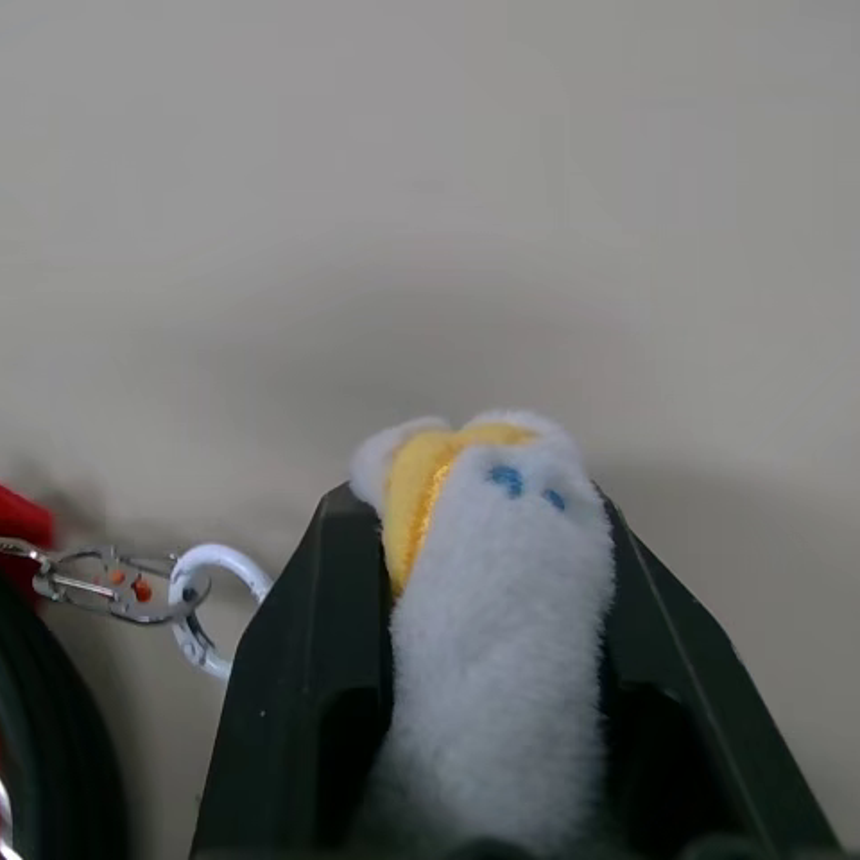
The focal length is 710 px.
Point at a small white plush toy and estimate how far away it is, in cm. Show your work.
Position in the image: (493, 520)
Edges: (393, 636), (600, 634)
Size in the image = sqrt((600 - 393)^2 + (636 - 634)^2) = 207 px
True size ≈ 1.9 cm
Distance = focal length * true size / size in the image = 710 * 1.9 / 207 = 6.5 cm
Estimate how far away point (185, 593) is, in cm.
13.0
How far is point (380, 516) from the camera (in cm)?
7.6
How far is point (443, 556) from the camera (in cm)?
6.7
